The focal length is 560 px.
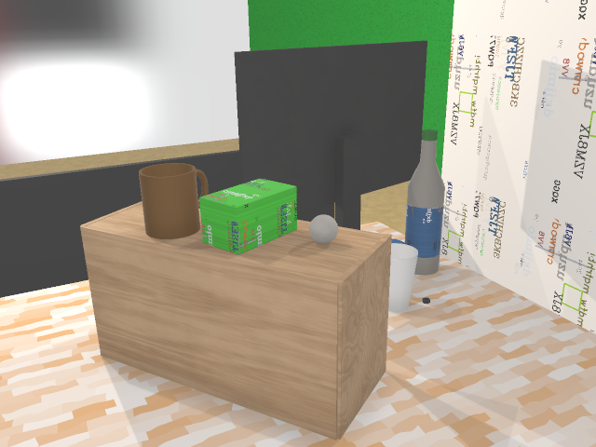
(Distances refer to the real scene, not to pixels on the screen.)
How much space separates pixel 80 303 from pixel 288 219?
536 mm

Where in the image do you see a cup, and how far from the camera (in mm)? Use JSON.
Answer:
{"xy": [401, 276], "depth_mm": 1014}

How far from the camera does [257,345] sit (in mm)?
747

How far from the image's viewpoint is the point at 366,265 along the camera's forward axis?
2.364 feet

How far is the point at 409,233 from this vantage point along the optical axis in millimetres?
1182

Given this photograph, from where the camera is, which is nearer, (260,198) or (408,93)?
(260,198)

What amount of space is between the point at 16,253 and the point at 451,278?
1.02 meters

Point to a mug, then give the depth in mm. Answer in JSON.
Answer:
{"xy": [171, 199], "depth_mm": 775}

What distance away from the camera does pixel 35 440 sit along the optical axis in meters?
0.74

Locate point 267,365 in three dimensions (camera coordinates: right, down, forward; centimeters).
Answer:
(-4.0, 19.0, 75.0)

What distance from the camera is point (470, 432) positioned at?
741 mm

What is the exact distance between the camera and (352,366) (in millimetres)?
732

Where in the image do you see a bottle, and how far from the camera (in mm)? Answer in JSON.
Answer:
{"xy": [426, 208], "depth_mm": 1142}

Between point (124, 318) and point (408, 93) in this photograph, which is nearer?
point (124, 318)

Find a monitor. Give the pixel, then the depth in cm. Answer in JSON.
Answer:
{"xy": [331, 120], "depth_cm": 116.6}

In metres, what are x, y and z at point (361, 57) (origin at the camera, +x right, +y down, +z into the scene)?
(0.134, -0.348, 1.175)

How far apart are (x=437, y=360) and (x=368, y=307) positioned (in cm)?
22.1

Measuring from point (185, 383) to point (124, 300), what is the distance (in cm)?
15.6

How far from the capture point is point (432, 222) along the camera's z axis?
3.783ft

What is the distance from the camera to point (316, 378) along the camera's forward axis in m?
0.71

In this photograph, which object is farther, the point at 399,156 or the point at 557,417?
the point at 399,156
